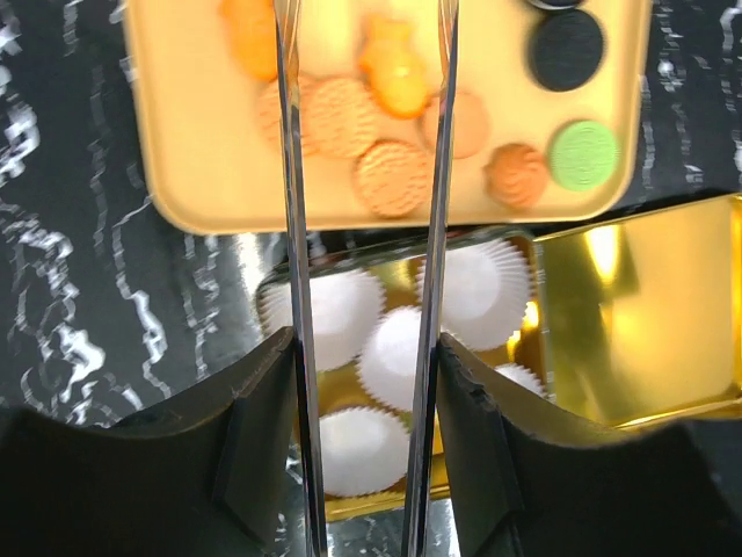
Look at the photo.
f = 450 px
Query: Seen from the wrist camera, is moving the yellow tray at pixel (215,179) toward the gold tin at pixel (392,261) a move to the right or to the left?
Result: right
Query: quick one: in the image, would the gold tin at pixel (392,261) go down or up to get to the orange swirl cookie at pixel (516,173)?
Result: up
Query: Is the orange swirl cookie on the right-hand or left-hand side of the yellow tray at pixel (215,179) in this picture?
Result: right
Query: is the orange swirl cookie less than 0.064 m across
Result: Yep
